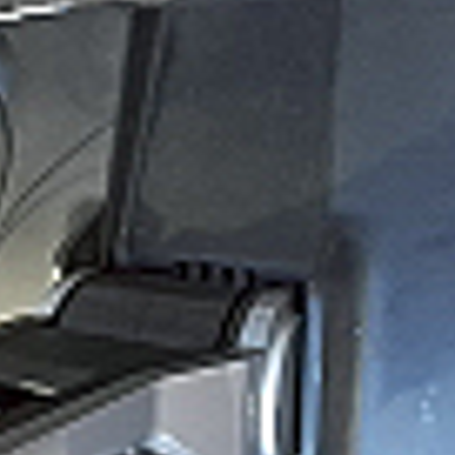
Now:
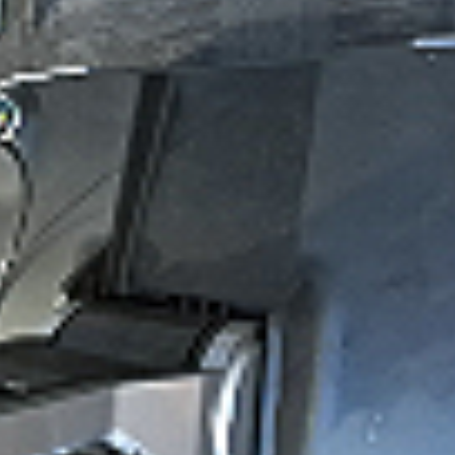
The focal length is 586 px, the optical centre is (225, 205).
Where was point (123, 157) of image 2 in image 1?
[116, 107]
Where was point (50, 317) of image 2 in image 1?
[47, 294]
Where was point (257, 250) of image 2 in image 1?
[282, 211]
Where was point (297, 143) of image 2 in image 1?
[320, 84]
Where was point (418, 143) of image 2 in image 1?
out of view
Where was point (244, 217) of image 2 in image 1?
[263, 173]
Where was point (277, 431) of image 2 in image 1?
[324, 407]
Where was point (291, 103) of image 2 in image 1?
[308, 35]
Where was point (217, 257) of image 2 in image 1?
[236, 219]
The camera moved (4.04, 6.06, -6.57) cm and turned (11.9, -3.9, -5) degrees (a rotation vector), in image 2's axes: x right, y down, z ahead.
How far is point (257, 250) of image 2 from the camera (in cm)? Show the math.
Match in image 1: (282, 211)
Lens distortion: small
Without the rotation = (282, 211) rotated by (-11.9, 3.9, 5) degrees = (318, 342)
Parallax in y = 342 - 250 = 92 px
Pixels from centre = 342 - 205 = 137 px
Depth = (focal length * move down - pixels from centre * move ahead) / parallax = (586 * 6.06 - 137 * (-6.57)) / 92 = (3551.16 - (-900.09)) / 92 = 4451.25 / 92 = 48.4 cm
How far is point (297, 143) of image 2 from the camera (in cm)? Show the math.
Match in image 1: (320, 84)
Lens distortion: small
Without the rotation = (320, 84) rotated by (-11.9, 3.9, 5) degrees = (364, 217)
Parallax in y = 217 - 143 = 74 px
Pixels from centre = 217 - 205 = 12 px
Depth = (focal length * move down - pixels from centre * move ahead) / parallax = (586 * 6.06 - 12 * (-6.57)) / 74 = (3551.16 - (-78.84)) / 74 = 3630 / 74 = 49.1 cm
